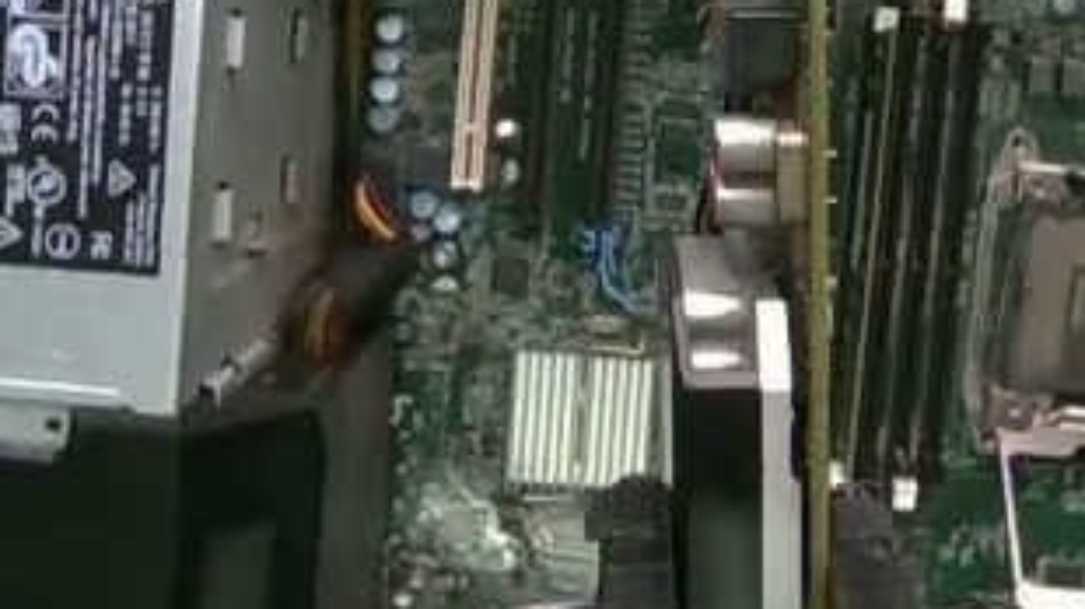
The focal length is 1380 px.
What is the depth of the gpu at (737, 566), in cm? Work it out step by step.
True size ≈ 1.1 cm
Edges: (682, 567), (801, 565)
Size in pixels = √((801 - 682)² + (567 - 565)²) = 119 px
Depth = focal length · true size / size in pixels = 1380 · 1.1 / 119 = 12.8 cm
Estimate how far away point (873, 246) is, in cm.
42.5
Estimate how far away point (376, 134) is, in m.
0.421
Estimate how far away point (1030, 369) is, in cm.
43.2
